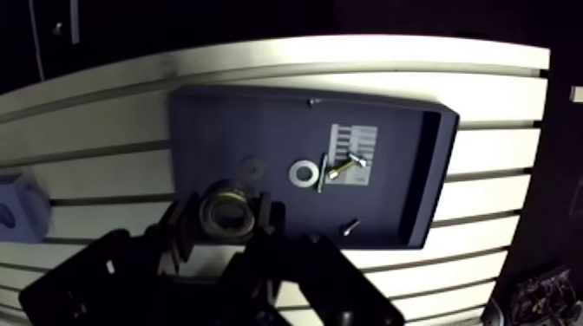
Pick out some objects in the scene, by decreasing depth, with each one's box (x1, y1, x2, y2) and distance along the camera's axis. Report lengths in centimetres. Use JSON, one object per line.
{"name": "blue plastic block", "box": [0, 174, 51, 243], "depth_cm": 26.6}
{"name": "silver metal washer", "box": [289, 160, 319, 188], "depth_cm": 25.9}
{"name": "dark blue tray", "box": [169, 87, 458, 249], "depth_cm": 25.1}

